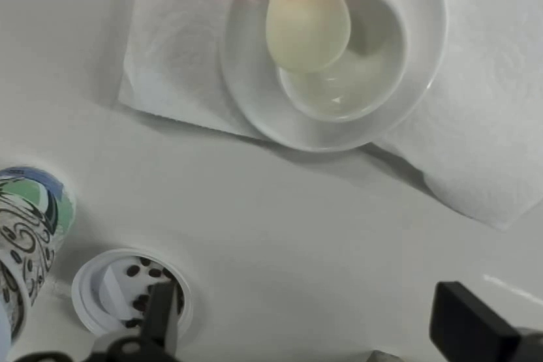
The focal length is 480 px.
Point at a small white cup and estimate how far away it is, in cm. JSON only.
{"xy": [337, 93], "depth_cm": 26.3}
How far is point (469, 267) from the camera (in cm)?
33.9
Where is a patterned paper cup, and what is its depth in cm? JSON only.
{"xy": [0, 222], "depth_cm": 24.9}
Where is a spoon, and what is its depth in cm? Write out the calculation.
Location: (308, 23)
Edge pixels: (266, 36), (349, 36)
Apparent span = 349 - 266 = 83 px
Real span ≈ 3.5 cm
Distance from the camera = focal length * real span / apparent span = 480 * 3.5 / 83 = 20.2 cm
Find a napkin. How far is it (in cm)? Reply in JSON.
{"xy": [499, 135], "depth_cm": 28.8}
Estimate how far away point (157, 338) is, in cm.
12.5
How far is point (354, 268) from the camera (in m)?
0.349
